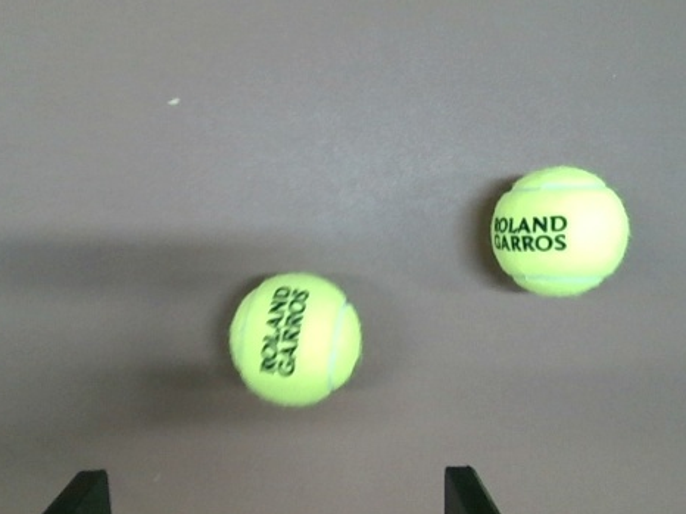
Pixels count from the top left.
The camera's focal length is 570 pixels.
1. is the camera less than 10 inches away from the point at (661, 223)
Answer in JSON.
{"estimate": false}
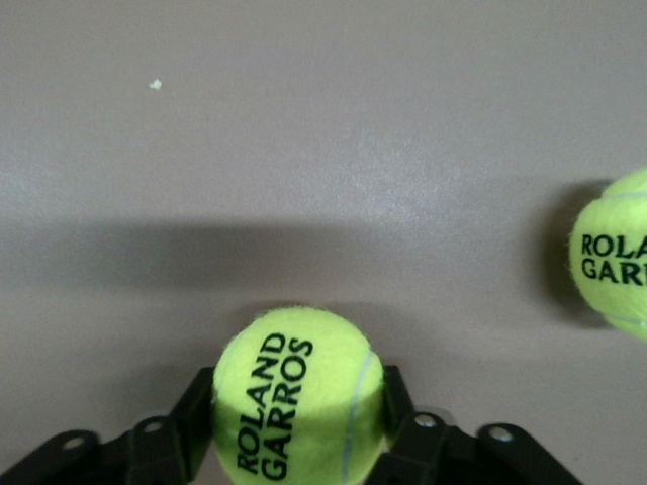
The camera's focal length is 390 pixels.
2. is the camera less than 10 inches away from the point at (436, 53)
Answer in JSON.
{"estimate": true}
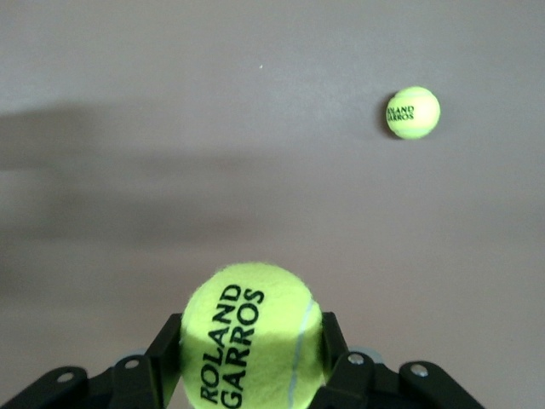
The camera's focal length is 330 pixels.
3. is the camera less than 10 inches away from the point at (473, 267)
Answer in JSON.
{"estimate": false}
